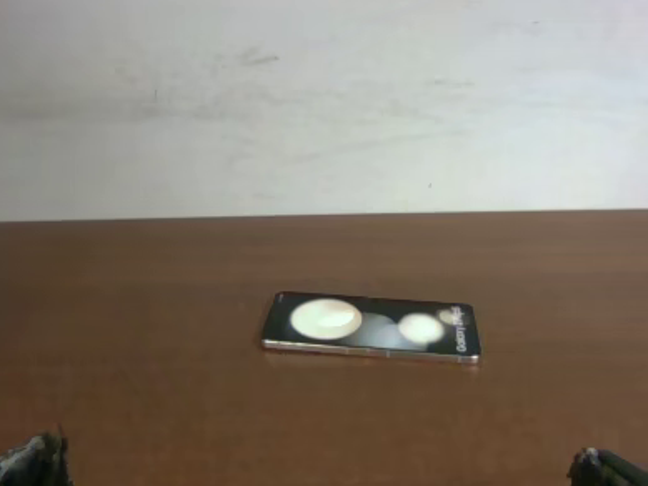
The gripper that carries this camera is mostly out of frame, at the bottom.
end effector tip to the phone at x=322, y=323 distance: 34cm.
